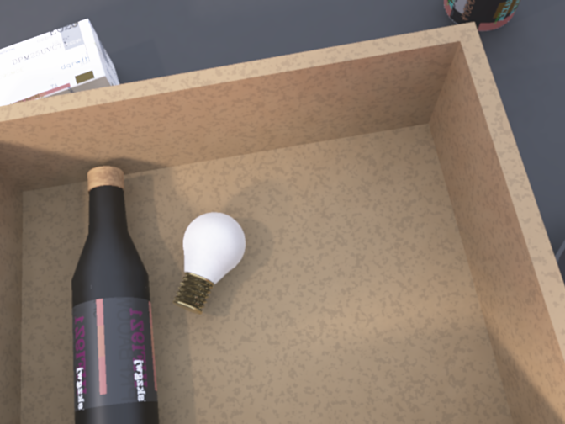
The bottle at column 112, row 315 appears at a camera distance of 0.412 meters.
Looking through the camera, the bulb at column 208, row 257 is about 0.440 meters away.
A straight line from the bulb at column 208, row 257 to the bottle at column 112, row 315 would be 0.083 meters long.
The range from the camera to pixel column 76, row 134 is 0.440 meters.
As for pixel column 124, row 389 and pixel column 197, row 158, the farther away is pixel column 197, row 158.
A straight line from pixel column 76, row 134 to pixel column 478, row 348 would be 0.352 meters long.
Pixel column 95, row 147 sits 0.464 meters from the camera.
